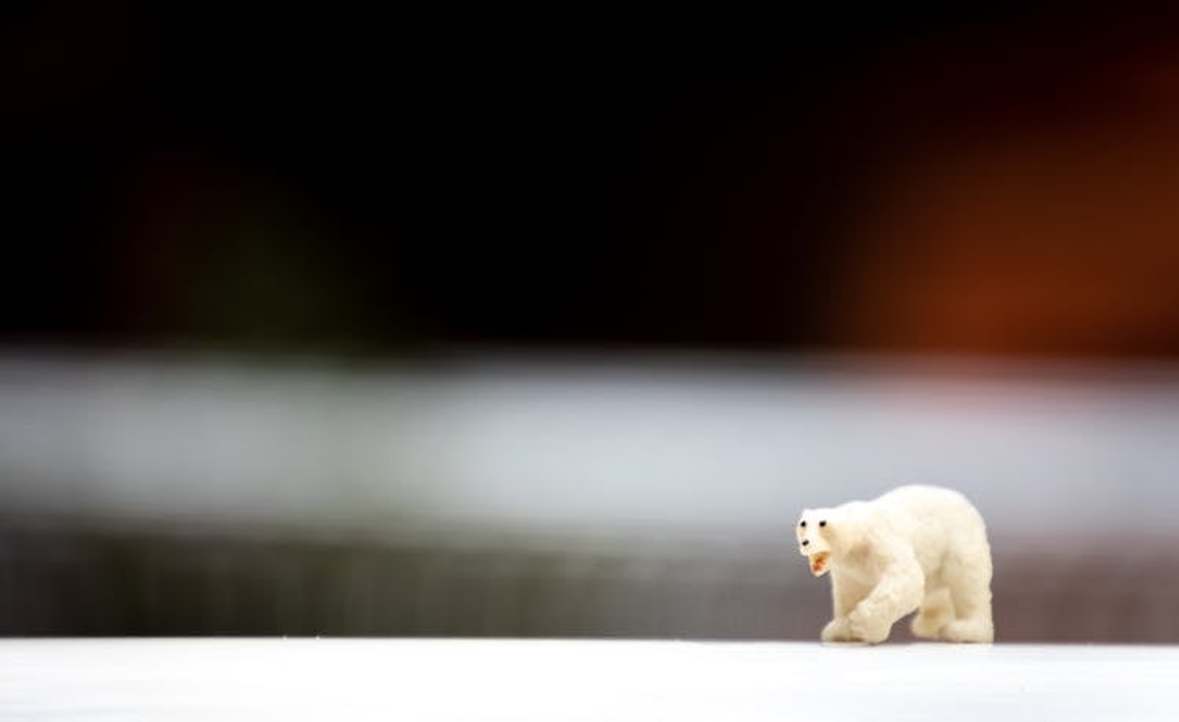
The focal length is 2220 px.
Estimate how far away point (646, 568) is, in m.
0.844
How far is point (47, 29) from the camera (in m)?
0.860
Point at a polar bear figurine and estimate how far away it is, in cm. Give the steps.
Location: (903, 565)
Edge pixels: (799, 543), (989, 584)
Size in the image = √((989 − 799)² + (584 − 543)²) = 194 px
Actual size ≈ 6.0 cm
Distance from the camera = focal length × actual size / size in the image = 2220 × 6.0 / 194 = 68.7 cm
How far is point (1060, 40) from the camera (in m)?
0.856
